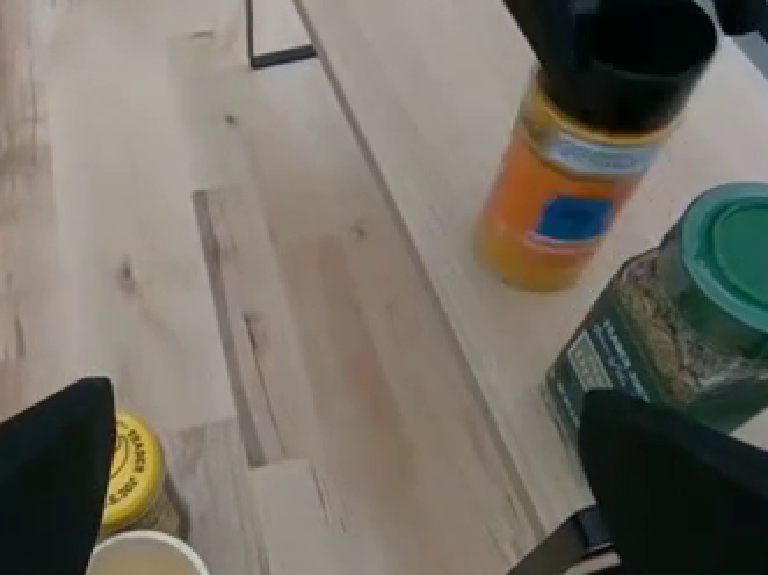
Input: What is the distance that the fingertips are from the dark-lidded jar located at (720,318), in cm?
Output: around 11.5 centimeters
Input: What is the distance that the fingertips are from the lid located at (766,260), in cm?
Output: around 12.7 centimeters
